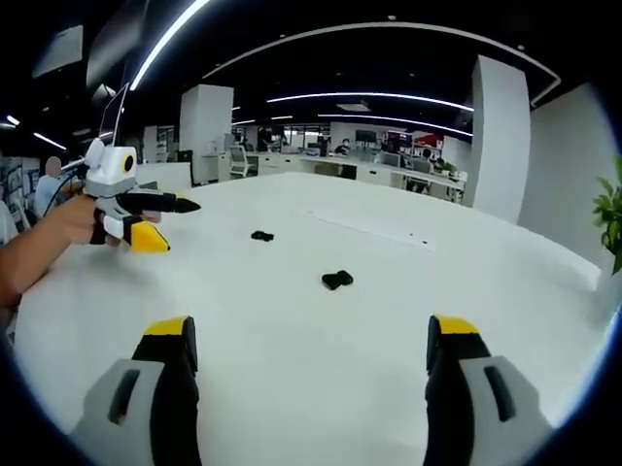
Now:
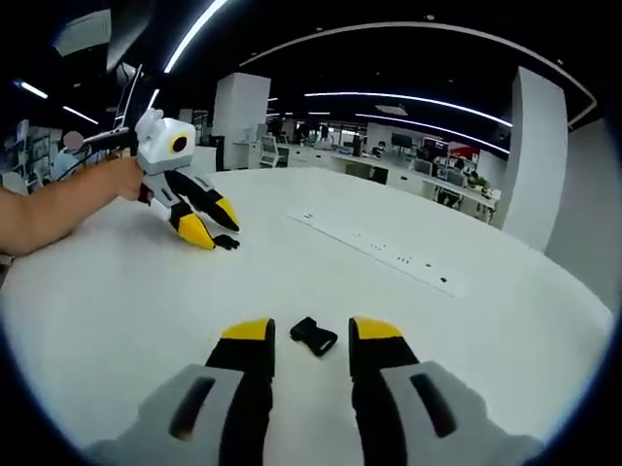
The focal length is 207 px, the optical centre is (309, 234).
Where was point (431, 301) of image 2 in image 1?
[419, 254]
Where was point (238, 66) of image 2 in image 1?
[201, 78]
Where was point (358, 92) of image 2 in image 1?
[319, 94]
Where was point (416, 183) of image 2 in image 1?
[385, 176]
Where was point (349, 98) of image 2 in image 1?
[311, 100]
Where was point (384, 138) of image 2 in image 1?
[348, 135]
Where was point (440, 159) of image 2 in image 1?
[405, 150]
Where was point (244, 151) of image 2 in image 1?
[213, 163]
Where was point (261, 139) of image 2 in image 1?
[230, 149]
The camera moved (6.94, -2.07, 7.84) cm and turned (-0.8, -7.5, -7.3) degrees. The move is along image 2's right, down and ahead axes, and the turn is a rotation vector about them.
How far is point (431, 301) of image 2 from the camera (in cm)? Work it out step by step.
In image 1: (419, 254)
Lens distortion: too large to triangulate
Estimated depth ≈ 18.2 cm
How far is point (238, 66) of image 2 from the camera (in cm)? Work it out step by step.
In image 1: (201, 78)
Lens distortion: too large to triangulate
Estimated depth ≈ 320.8 cm
